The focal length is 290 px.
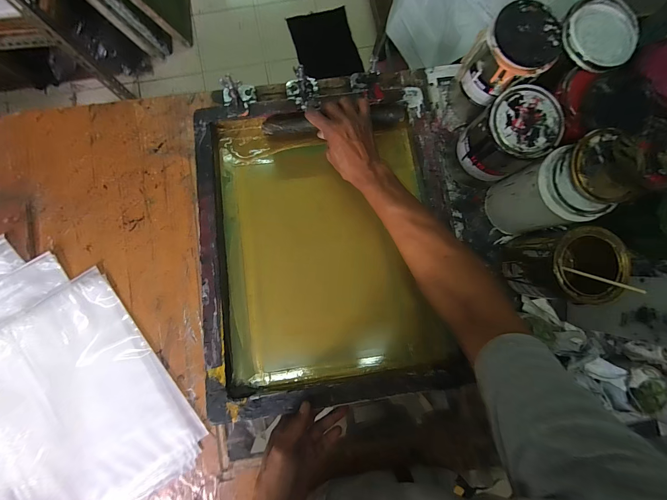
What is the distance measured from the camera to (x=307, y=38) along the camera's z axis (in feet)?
4.801

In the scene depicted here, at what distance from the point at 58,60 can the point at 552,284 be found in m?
1.978

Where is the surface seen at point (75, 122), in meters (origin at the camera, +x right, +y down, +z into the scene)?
(-0.481, -0.238, 0.536)

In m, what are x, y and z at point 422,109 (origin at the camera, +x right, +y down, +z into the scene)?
(0.159, -0.253, 0.519)

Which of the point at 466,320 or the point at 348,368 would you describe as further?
the point at 348,368

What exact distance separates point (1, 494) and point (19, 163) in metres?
0.555

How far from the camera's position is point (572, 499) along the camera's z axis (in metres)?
0.166

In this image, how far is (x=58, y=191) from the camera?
0.527 meters

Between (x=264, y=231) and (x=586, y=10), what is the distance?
1.947 ft

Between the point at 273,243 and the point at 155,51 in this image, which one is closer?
the point at 273,243

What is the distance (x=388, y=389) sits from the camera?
415 mm

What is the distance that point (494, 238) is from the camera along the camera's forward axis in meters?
0.550

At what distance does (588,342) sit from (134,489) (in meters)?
0.814

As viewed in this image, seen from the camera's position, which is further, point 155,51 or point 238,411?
point 155,51

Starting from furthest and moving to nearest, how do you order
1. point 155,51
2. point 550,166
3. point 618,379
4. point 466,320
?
point 155,51
point 618,379
point 550,166
point 466,320

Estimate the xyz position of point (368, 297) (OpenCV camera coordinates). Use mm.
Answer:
(59, 81, 490)

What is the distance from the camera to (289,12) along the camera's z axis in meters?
1.460

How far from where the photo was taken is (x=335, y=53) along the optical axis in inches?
57.36

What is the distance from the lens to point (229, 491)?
49.4cm

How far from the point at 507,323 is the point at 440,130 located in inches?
16.18

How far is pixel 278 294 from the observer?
48.7 cm

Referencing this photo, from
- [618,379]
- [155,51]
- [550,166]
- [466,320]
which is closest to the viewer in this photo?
[466,320]

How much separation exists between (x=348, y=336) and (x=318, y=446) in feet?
0.524
